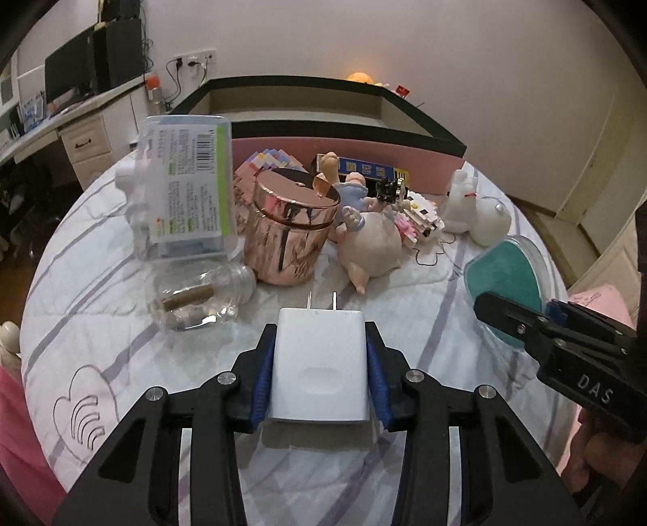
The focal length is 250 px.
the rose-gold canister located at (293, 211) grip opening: 4.2 cm
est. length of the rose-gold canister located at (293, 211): 6.4 cm
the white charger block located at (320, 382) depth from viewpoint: 8.9 cm
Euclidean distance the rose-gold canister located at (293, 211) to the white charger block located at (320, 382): 7.4 cm
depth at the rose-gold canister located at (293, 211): 11.2 cm
